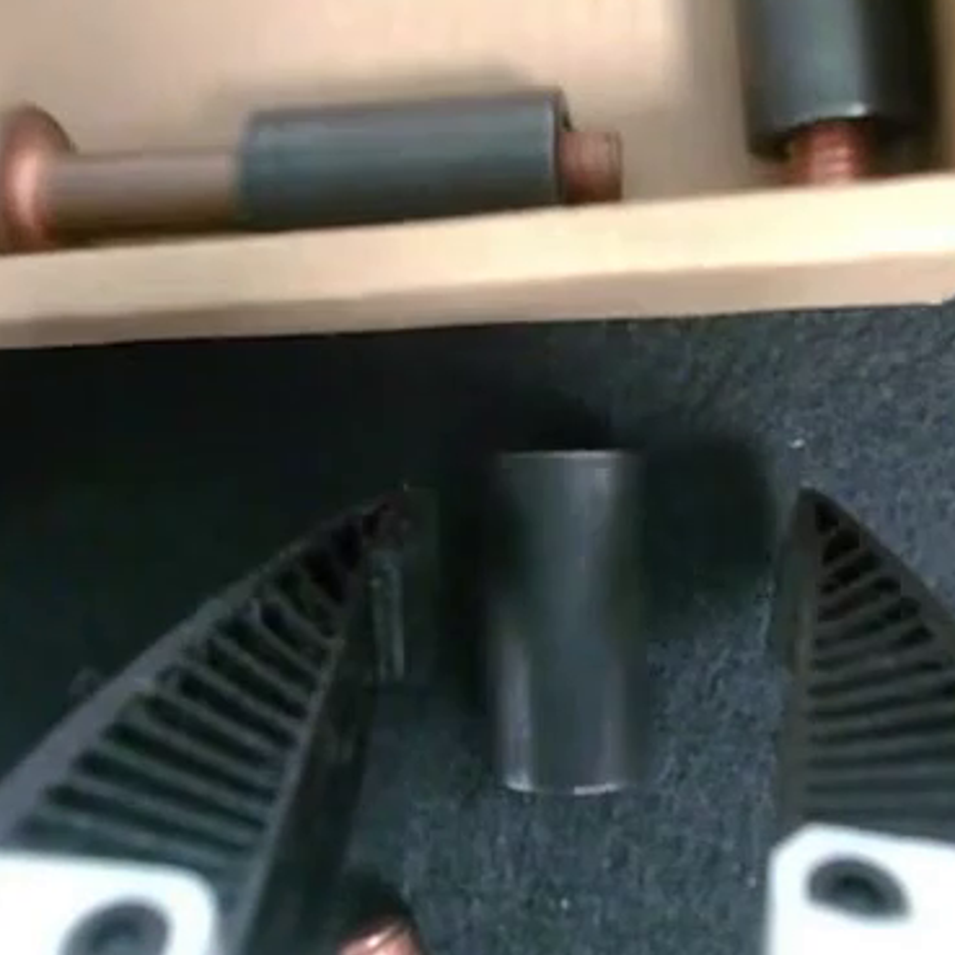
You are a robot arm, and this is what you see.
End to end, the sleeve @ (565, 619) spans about 3.8 centimetres.
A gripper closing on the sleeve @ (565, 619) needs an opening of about 1.8 centimetres.
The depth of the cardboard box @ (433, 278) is 10.1 centimetres.
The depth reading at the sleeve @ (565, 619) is 12.9 centimetres.
